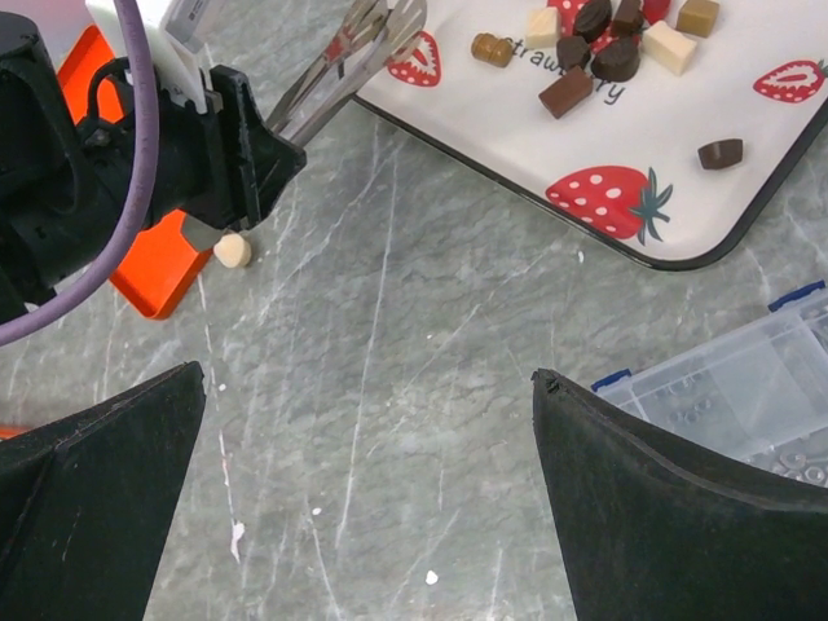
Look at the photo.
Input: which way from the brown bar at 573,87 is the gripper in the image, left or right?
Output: Left
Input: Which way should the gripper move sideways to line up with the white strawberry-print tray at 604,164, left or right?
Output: Right
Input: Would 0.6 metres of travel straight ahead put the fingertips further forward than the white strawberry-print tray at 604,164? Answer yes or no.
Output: Yes
